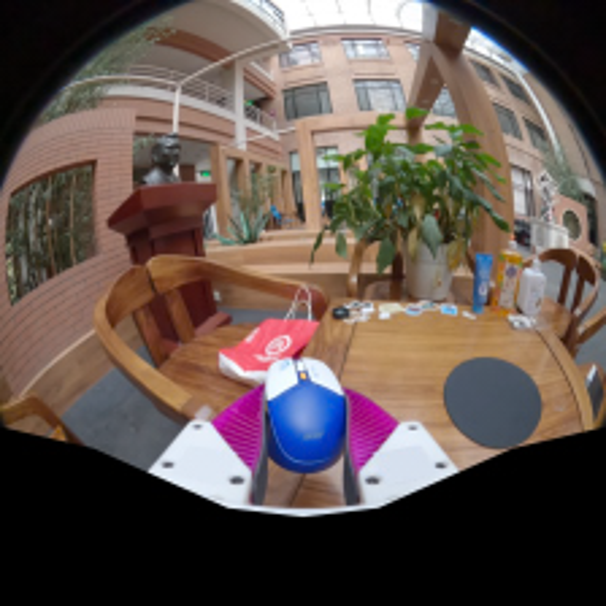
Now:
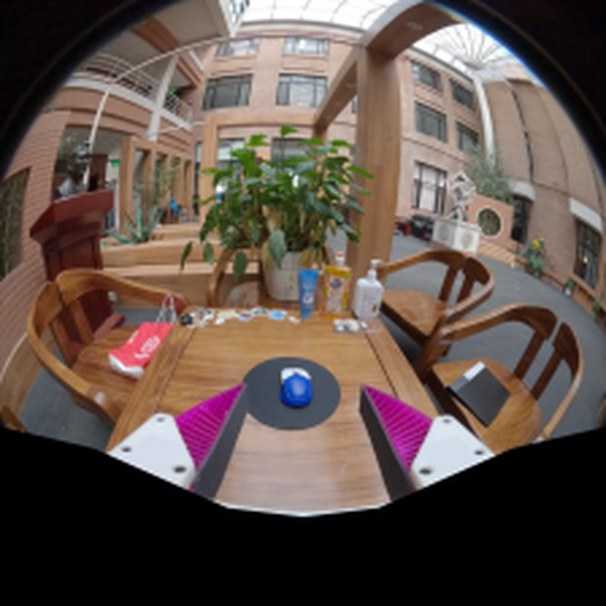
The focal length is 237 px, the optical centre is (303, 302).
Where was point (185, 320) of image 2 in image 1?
[339, 313]
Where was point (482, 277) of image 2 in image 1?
[591, 277]
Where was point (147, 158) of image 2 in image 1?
[240, 166]
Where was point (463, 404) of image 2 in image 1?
out of view
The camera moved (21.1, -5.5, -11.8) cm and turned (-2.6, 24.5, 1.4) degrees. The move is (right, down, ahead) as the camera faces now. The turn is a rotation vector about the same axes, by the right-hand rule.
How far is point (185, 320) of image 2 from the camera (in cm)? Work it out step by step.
In image 1: (339, 313)
Lens distortion: too large to triangulate
Estimated depth ≈ 67.2 cm
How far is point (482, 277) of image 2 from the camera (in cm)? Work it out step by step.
In image 1: (591, 277)
Lens distortion: too large to triangulate
Estimated depth ≈ 112.2 cm
